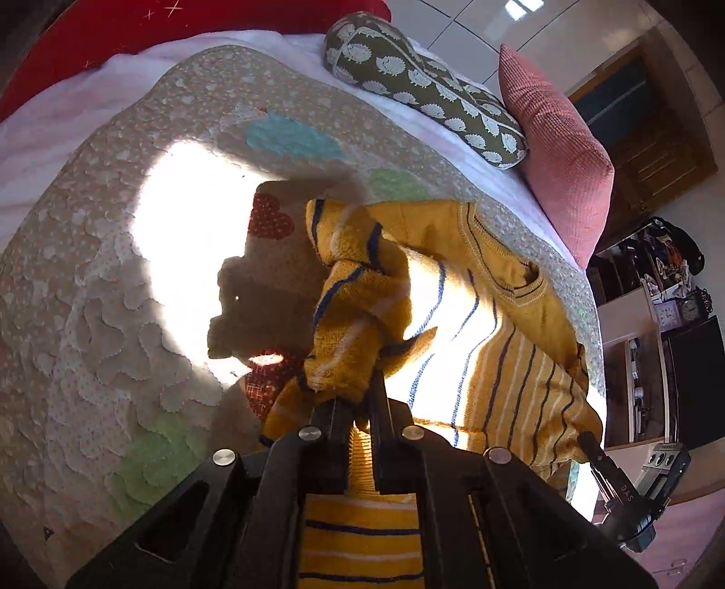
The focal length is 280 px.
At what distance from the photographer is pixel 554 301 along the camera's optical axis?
11.81 inches

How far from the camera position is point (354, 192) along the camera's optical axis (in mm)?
233

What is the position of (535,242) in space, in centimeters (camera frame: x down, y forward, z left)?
(-10.9, 40.6, -30.3)

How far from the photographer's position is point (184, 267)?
14.4 centimetres

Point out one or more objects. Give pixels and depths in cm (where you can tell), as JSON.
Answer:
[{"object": "pink pillow", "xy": [557, 150], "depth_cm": 31.3}, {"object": "red pillow", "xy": [181, 27]}, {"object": "mustard-yellow sweater", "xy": [476, 317]}, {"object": "green hedgehog-print cushion", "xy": [421, 91], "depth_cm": 32.2}, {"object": "patchwork quilt", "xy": [91, 271]}]

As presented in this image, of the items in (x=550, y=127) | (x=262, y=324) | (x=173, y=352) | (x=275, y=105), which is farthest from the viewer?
(x=550, y=127)

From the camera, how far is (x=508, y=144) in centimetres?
39.5

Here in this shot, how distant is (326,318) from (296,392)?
0.046m

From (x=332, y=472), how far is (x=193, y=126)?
26.8 centimetres

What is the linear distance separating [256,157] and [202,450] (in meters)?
0.214

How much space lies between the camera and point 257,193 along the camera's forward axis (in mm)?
186

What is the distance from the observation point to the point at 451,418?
0.181m

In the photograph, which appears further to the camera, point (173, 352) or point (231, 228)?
point (231, 228)

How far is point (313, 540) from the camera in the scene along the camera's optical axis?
11.6 cm

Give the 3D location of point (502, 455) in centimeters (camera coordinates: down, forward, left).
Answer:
(4.1, 6.1, -3.9)

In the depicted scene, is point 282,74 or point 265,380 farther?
point 282,74

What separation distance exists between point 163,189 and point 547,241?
0.584 meters

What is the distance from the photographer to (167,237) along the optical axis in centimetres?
14.3
